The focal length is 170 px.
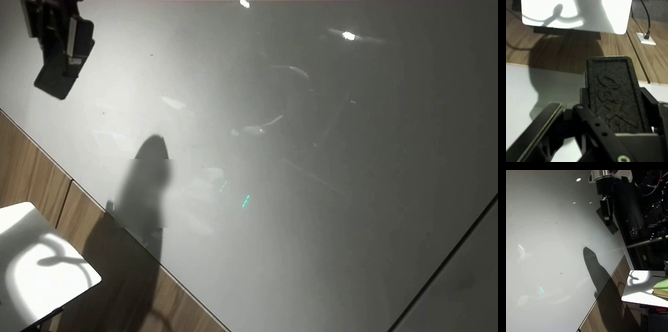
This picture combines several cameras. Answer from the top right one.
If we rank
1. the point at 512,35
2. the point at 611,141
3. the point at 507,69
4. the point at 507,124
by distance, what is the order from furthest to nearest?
the point at 512,35
the point at 507,69
the point at 507,124
the point at 611,141

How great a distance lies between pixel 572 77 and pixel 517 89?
18.5 cm

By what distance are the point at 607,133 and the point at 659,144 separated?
0.029 meters

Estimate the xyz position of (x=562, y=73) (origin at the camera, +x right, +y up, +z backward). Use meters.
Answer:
(-0.089, 0.028, -0.598)

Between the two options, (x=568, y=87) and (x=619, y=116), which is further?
(x=568, y=87)

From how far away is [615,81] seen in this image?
0.158 meters

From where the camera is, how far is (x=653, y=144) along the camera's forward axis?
0.293ft

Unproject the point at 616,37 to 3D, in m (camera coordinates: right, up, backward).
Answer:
(0.161, 0.236, -0.900)

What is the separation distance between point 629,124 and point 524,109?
0.382 metres

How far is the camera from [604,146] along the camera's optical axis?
76mm

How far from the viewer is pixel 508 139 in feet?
1.251

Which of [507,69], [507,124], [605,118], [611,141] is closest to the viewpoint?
[611,141]

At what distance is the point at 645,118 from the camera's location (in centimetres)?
13.6

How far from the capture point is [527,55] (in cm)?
66.7

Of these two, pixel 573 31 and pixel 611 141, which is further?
pixel 573 31

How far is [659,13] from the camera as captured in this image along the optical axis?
4.039ft

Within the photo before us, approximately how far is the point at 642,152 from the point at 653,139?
0.014 m

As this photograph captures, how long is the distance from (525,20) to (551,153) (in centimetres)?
45.8

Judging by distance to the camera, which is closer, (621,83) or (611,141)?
(611,141)

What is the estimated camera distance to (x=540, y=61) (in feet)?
2.112

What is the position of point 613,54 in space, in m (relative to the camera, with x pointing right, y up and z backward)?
(0.118, 0.120, -0.744)

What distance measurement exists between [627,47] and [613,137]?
0.778m

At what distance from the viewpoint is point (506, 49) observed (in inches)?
27.23
